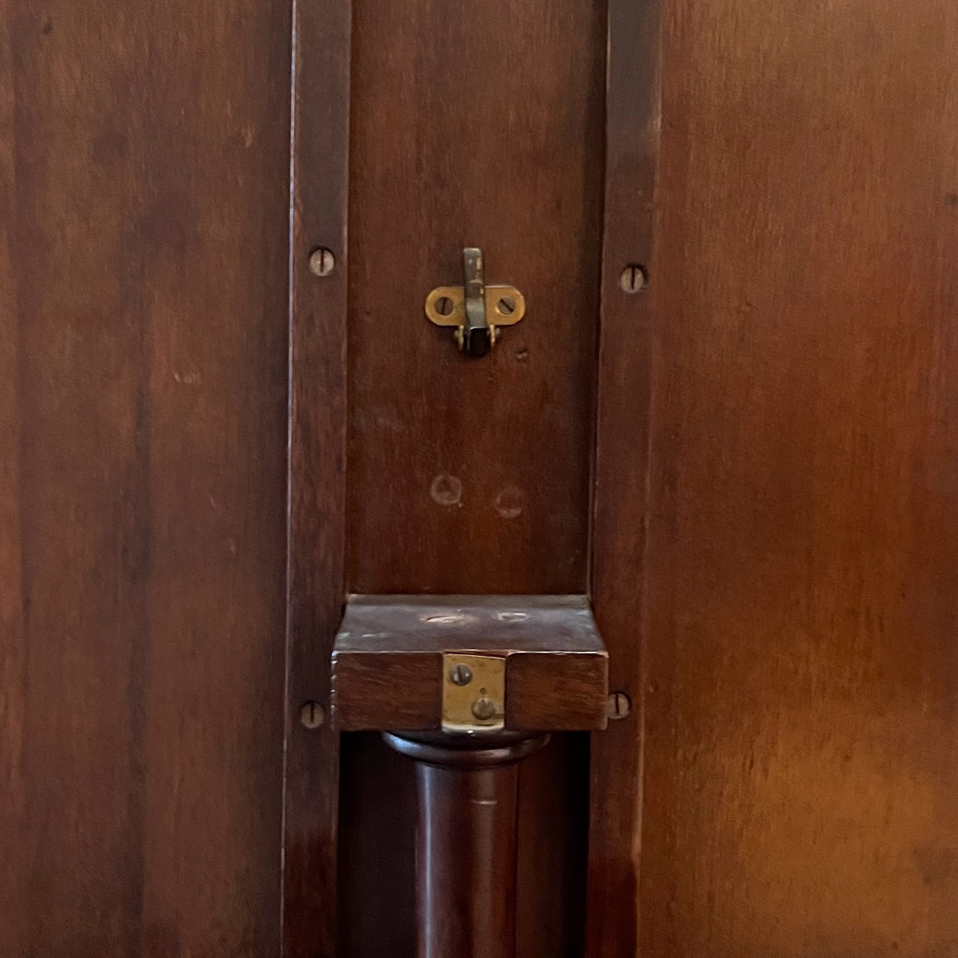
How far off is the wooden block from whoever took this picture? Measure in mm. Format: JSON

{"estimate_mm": 538}

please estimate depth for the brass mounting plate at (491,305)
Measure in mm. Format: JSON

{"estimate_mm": 563}

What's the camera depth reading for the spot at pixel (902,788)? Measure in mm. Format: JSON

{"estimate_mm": 588}

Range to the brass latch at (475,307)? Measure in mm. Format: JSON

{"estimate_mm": 552}

